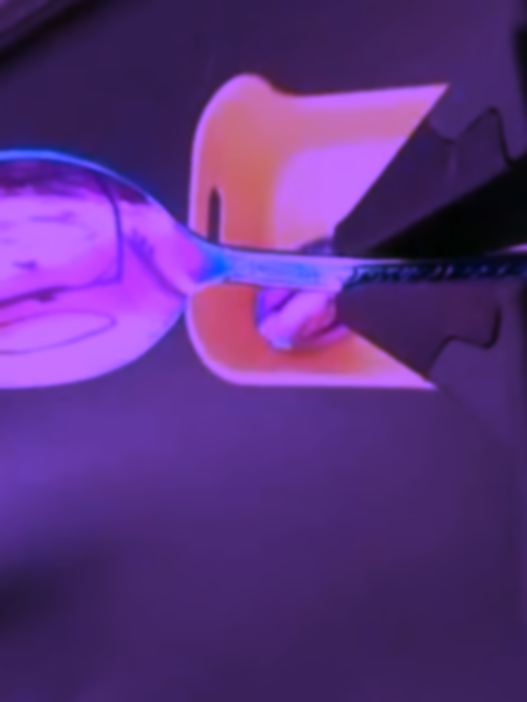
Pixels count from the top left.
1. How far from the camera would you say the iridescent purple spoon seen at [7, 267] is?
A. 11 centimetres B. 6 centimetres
A
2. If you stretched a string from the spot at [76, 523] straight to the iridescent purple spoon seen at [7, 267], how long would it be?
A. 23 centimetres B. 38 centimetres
B
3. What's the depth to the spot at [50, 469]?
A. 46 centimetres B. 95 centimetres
A
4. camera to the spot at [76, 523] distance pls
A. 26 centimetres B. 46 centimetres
B
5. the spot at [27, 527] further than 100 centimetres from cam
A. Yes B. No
B
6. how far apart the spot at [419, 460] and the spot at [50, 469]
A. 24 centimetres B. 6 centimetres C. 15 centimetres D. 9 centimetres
A
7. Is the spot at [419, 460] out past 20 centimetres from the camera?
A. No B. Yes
B
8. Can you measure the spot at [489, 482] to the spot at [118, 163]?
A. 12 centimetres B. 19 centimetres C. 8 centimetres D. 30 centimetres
D
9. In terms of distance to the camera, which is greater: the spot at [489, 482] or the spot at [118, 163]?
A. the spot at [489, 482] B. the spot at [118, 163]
B
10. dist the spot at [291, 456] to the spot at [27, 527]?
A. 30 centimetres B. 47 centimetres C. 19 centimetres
C
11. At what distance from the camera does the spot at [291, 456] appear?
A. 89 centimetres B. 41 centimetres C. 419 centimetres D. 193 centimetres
B
